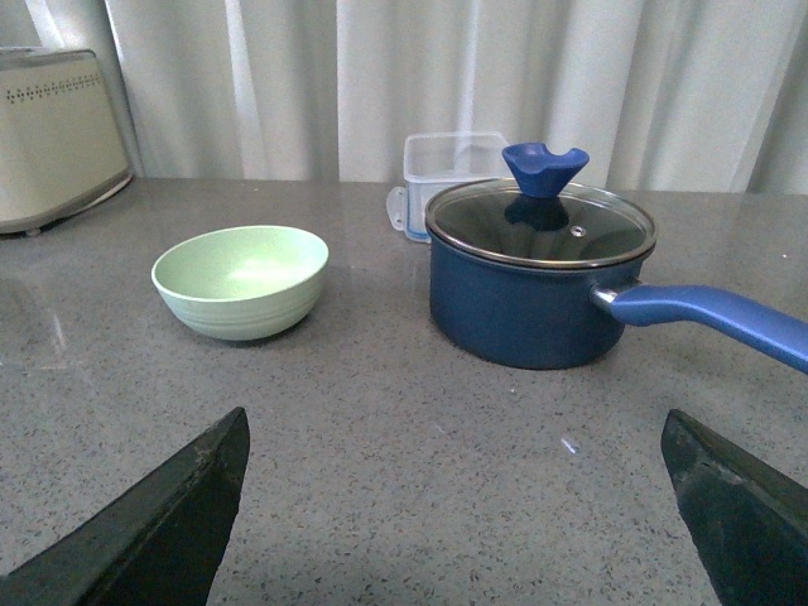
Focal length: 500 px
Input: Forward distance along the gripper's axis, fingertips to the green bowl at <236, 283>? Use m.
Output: 0.314 m
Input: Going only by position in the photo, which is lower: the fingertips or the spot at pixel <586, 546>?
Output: The spot at pixel <586, 546>
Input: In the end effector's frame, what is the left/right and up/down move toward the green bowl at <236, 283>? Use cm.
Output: Left by 15.5 cm, down by 13.0 cm
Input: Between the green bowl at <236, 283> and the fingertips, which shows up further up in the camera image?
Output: The green bowl at <236, 283>
